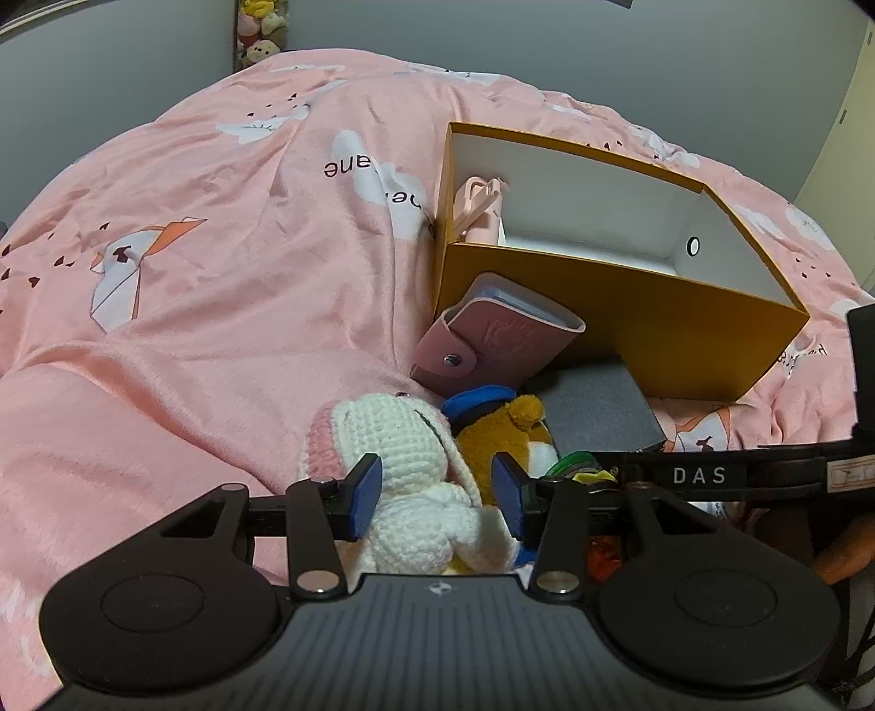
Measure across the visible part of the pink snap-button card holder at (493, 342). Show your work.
Actual size ≈ 8.6 cm
Edges: (443, 395), (539, 294)
Apparent size = √((539 - 443)² + (395 - 294)²) = 139 px
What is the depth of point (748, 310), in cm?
22.4
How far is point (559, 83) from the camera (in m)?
1.595
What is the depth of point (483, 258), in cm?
20.8
